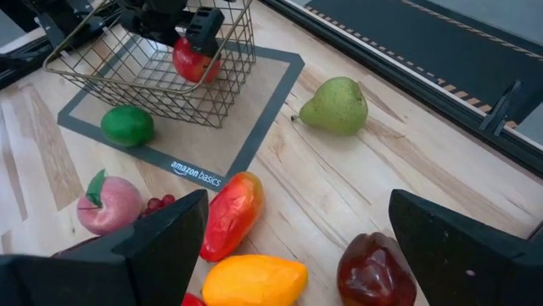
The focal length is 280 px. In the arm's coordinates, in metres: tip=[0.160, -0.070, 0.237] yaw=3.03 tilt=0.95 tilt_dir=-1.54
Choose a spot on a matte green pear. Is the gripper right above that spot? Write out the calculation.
Matte green pear: pixel (334, 111)
Spot straight below the gripper: (324, 288)
Error right in the picture: about 0.033 m
Error up in the picture: about 0.204 m
Picture right, in the arm's axes = (cos(yaw), sin(yaw)) = (cos(3.03), sin(3.03)) = (-0.994, 0.111)
Picture up, in the arm's axes = (-sin(yaw), cos(yaw)) = (-0.111, -0.994)
Move = error right * picture right + error up * picture up = 0.033 * (-0.994, 0.111) + 0.204 * (-0.111, -0.994) = (-0.055, -0.199) m
New position = tip + move = (0.160, -0.070) + (-0.055, -0.199) = (0.105, -0.269) m
Length of the move = sqrt((-0.055)^2 + (-0.199)^2) = 0.206 m
Lined up (within 0.02 m)? 0.206 >= 0.02, so no
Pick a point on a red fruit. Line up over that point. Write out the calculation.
Red fruit: pixel (191, 63)
Spot straight below the gripper: (324, 288)
Error right in the picture: about -0.175 m
Error up in the picture: about 0.311 m
Picture right, in the arm's axes = (cos(yaw), sin(yaw)) = (cos(3.03), sin(3.03)) = (-0.994, 0.111)
Picture up, in the arm's axes = (-sin(yaw), cos(yaw)) = (-0.111, -0.994)
Move = error right * picture right + error up * picture up = -0.175 * (-0.994, 0.111) + 0.311 * (-0.111, -0.994) = (0.139, -0.329) m
New position = tip + move = (0.160, -0.070) + (0.139, -0.329) = (0.299, -0.399) m
Length of the move = sqrt(0.139^2 + (-0.329)^2) = 0.357 m
Lined up already (within 0.02 m)? 0.357 >= 0.02, so no
